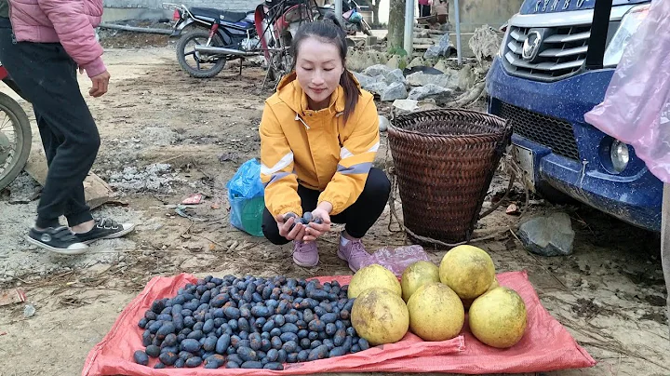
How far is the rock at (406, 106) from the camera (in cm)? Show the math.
Endpoints: (392, 103), (418, 106)
Actual span ≈ 28.6 cm
Apparent span = sqrt((418 - 392)^2 + (106 - 103)^2) = 26 px
Focal length ≈ 550 px
Distance = focal length * actual span / apparent span = 550 * 28.6 / 26 = 605.0 cm
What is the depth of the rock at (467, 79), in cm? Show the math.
Endpoints: (466, 64), (466, 90)
Actual span ≈ 35.9 cm
Apparent span = 90 - 64 = 26 px
Distance = focal length * actual span / apparent span = 550 * 35.9 / 26 = 759.4 cm
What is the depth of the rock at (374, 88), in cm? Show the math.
Endpoints: (362, 85), (387, 85)
Actual span ≈ 35.5 cm
Apparent span = 387 - 362 = 25 px
Distance = focal length * actual span / apparent span = 550 * 35.5 / 25 = 781.0 cm
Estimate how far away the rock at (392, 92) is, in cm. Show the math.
Endpoints: (379, 94), (406, 89)
Actual span ≈ 36.3 cm
Apparent span = sqrt((406 - 379)^2 + (94 - 89)^2) = 27 px
Distance = focal length * actual span / apparent span = 550 * 36.3 / 27 = 739.4 cm
